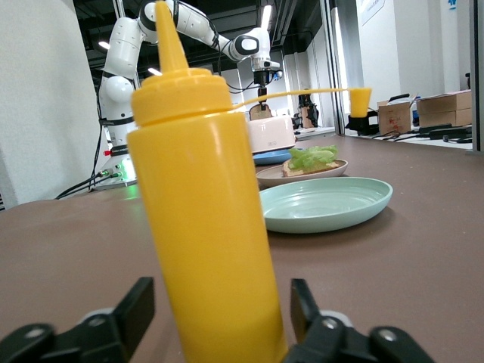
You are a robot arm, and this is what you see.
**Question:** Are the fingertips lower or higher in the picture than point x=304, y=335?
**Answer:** higher

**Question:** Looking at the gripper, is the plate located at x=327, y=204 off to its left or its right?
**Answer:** right

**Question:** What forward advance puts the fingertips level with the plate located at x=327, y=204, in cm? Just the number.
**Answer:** 24.7

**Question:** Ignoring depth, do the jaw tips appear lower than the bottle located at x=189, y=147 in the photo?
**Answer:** yes

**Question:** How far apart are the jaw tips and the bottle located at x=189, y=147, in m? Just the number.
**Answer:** 0.101

